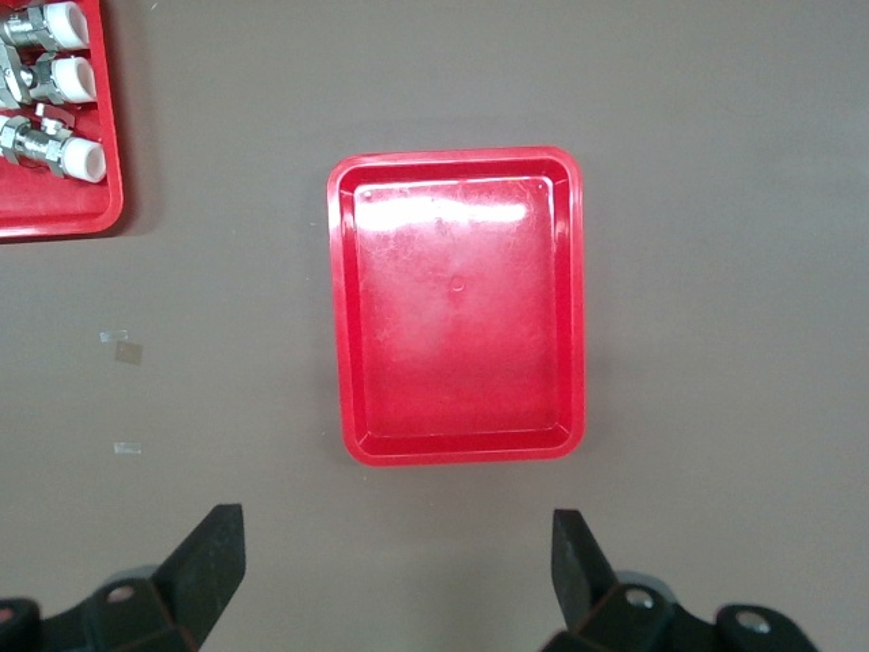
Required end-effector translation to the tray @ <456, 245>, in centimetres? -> right: 3.5 centimeters, up: 10.2 centimeters, forward: 42.3 centimeters
